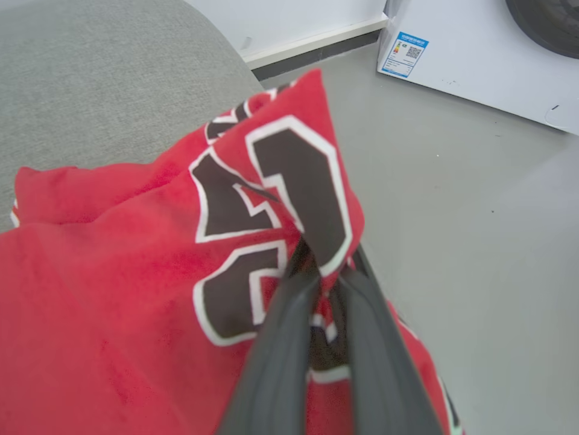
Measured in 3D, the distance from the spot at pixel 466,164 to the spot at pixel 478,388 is 42.1cm.
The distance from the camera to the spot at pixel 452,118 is 62.1cm.
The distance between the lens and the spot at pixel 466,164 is 58.2cm.
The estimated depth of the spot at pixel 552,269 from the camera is 51.2cm.
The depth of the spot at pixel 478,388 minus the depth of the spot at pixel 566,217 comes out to -12.0cm.
